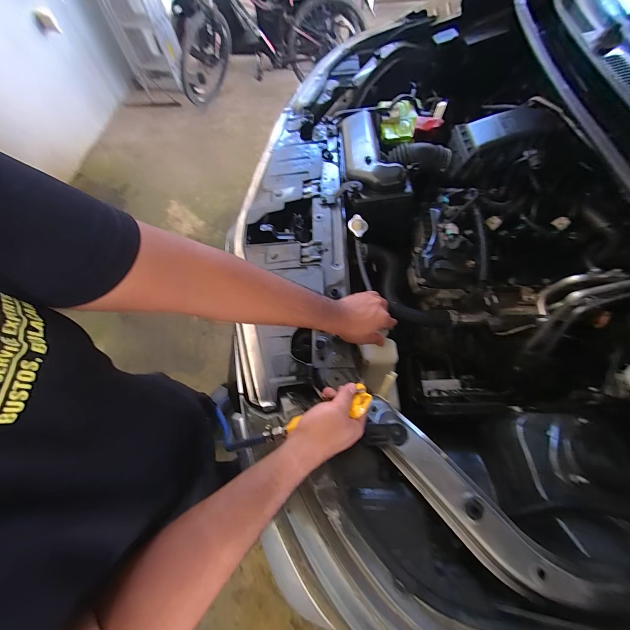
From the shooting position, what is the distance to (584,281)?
58.7 centimetres

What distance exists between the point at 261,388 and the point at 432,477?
0.292 meters

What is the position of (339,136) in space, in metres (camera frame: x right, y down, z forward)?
(0.072, -0.523, 0.801)

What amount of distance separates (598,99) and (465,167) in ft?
1.938

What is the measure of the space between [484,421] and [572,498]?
204mm

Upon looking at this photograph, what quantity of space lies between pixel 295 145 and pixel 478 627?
38.95 inches

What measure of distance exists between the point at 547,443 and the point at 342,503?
0.439 metres

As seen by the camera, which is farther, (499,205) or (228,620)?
(228,620)

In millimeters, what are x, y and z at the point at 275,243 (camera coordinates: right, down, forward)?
(-95, -170, 649)

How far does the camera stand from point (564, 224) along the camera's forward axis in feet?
2.195

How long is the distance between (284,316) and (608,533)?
586 millimetres

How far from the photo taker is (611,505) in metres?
0.436

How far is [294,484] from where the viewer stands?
12.45 inches

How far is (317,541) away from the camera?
14.74 inches

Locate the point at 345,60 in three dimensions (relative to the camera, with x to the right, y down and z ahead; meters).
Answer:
(0.101, -0.856, 0.923)

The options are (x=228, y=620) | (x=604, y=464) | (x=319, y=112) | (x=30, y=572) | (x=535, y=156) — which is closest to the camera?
(x=30, y=572)

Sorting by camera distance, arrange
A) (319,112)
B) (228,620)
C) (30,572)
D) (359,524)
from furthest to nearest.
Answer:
(228,620) > (319,112) > (359,524) > (30,572)

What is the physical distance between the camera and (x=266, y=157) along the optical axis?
0.795 m

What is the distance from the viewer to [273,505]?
30.0 cm

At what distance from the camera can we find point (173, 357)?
56.79 inches

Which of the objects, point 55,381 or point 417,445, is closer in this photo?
point 55,381

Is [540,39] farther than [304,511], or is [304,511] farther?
[540,39]

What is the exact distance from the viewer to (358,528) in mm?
359
